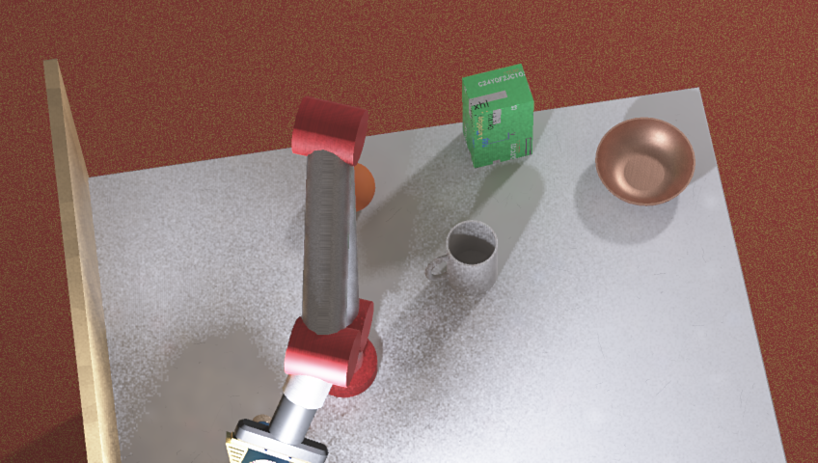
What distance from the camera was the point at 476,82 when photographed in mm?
4168

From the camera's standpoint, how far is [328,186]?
3551 mm

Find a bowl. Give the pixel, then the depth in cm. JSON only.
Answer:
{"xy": [645, 161], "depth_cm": 428.5}

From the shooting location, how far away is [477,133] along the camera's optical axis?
4.19m

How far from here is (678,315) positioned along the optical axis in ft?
13.68

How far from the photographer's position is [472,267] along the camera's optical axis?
4.11 m

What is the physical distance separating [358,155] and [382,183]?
0.70m

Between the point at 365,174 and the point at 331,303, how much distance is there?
683mm

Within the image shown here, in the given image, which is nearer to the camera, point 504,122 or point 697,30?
point 504,122

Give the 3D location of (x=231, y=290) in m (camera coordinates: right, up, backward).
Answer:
(-0.266, -0.089, -4.207)

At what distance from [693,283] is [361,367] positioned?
1.697 ft

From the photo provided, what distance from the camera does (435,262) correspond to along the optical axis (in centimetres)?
412.7

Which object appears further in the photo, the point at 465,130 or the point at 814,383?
the point at 814,383

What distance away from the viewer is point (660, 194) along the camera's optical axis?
425.5 centimetres

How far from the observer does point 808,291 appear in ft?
16.59

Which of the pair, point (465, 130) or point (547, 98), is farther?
point (547, 98)

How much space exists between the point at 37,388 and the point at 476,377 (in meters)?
1.16

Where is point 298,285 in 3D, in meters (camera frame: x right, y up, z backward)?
(-0.166, -0.082, -4.208)
